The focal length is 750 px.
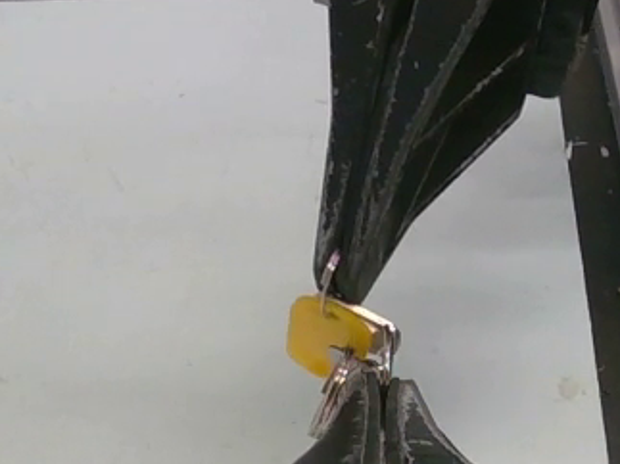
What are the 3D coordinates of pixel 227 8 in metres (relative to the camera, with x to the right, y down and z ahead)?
(-0.069, -0.192, 0.683)

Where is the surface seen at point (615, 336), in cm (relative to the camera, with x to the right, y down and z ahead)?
(16.9, 5.7, 39.8)

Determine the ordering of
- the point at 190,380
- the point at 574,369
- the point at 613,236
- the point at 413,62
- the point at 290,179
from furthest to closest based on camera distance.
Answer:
the point at 290,179
the point at 613,236
the point at 190,380
the point at 574,369
the point at 413,62

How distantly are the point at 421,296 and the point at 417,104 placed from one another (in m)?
0.271

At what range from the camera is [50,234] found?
50.7 centimetres

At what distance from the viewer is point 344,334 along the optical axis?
0.179 metres

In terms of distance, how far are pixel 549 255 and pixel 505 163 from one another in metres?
0.084

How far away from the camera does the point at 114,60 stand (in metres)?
0.645

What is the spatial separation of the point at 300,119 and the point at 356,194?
38.7 centimetres

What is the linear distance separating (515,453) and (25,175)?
0.390 meters

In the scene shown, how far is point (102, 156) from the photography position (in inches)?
21.96

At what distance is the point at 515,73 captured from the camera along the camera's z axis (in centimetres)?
20.0

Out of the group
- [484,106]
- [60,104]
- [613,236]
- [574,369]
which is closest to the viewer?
[484,106]

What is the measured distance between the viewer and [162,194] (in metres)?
0.520

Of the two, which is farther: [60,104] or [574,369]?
[60,104]

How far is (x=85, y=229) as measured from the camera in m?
0.505

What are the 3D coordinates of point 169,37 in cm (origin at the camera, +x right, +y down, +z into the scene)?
(-11.5, -16.1, 66.1)

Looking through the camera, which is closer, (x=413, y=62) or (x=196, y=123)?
(x=413, y=62)

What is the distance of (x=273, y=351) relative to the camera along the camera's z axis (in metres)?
0.414

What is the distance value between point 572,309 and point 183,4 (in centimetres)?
45.4

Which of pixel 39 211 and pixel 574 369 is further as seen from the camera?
pixel 39 211

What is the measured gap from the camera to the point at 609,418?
0.362 m
